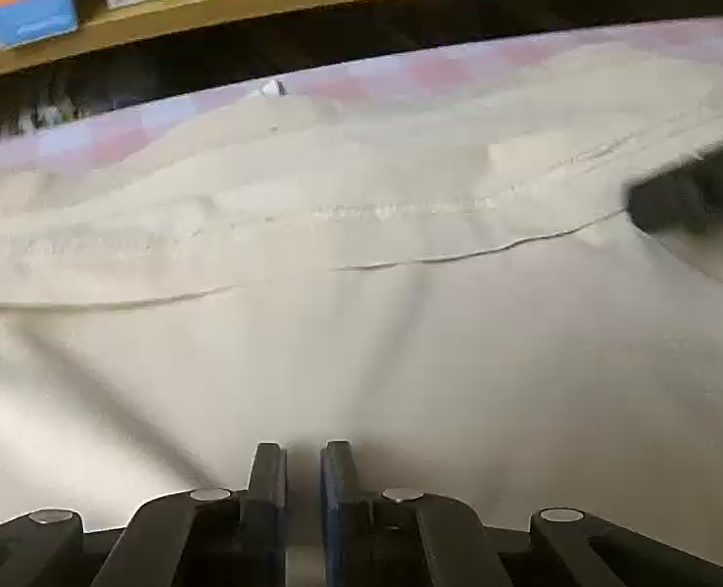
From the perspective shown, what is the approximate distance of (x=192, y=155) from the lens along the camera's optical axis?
263 millimetres

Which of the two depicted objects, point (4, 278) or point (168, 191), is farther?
point (168, 191)

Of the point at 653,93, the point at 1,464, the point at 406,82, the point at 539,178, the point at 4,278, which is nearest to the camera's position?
the point at 1,464

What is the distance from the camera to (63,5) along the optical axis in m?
0.310

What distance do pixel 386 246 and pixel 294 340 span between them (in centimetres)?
4.5

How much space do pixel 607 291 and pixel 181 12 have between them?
249 mm

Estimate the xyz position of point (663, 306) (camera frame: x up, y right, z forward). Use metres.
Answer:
(-0.004, 0.090, 0.205)

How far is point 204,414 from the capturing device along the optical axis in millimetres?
180

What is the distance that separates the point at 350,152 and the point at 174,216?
0.216 feet

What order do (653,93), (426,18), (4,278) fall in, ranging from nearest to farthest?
(4,278) < (653,93) < (426,18)

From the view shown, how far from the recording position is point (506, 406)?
7.12 inches

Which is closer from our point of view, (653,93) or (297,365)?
(297,365)

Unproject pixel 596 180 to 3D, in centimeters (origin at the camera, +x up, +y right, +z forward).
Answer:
(3.8, 8.0, 23.8)

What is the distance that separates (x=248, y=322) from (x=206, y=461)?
0.049m

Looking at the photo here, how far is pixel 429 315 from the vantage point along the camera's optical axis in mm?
205

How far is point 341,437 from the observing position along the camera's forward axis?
17.4 cm

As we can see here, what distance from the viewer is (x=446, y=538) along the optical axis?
0.300ft

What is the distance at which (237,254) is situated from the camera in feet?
0.722

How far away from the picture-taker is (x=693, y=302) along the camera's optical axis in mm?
206

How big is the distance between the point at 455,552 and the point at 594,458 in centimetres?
9.3

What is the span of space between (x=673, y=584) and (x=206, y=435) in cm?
12.2

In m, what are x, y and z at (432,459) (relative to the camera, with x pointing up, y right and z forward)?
(-0.039, 0.017, 0.170)

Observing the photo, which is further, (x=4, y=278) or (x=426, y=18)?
(x=426, y=18)
